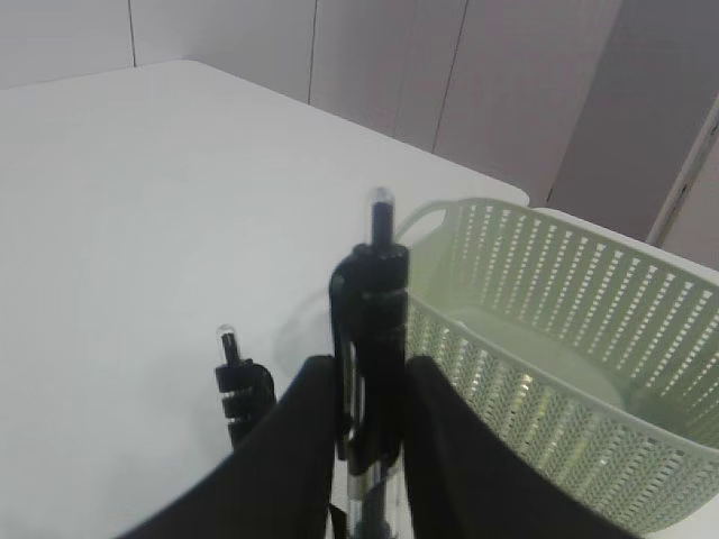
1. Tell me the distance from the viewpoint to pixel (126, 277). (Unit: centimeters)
The camera is 42.5 cm from pixel (126, 277).
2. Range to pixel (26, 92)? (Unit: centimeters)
70.9 cm or so.
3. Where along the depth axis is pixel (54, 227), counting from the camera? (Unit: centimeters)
It's 46.7 cm away.
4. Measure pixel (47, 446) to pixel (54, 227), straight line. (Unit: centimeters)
My estimate is 22.7 cm.
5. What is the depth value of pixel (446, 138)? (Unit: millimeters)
That's 1761 mm.
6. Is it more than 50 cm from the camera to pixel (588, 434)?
no
